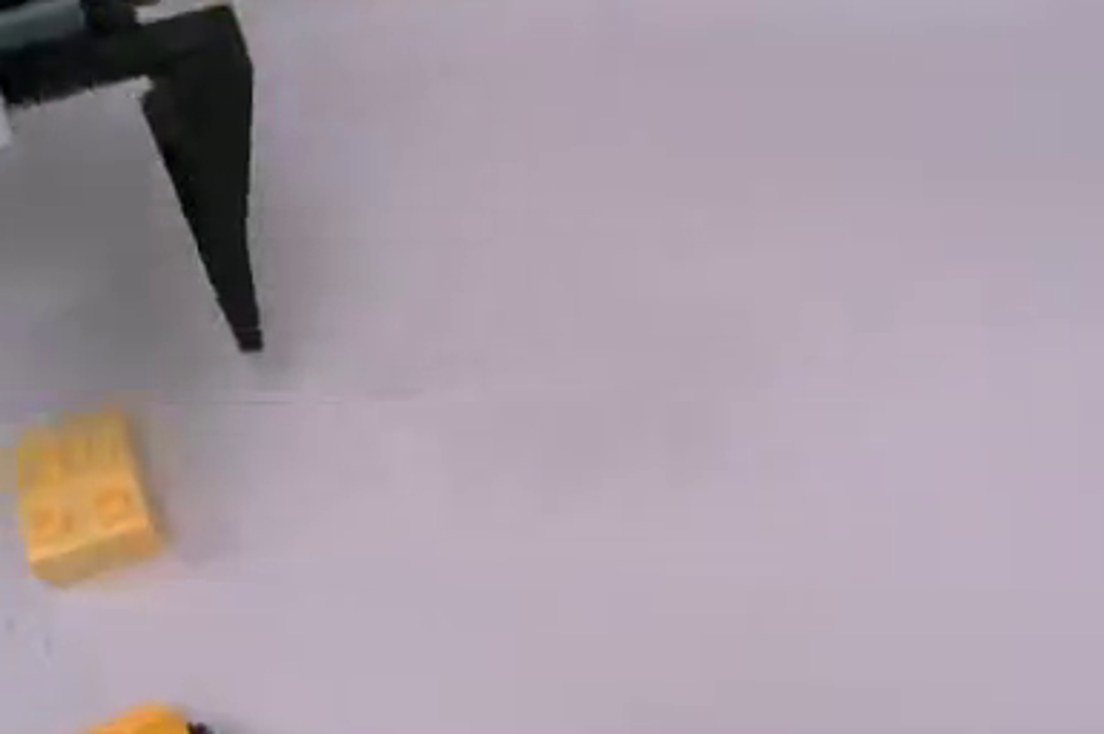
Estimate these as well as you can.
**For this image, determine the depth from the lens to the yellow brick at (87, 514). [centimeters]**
29.9

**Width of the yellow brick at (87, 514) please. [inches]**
1.3

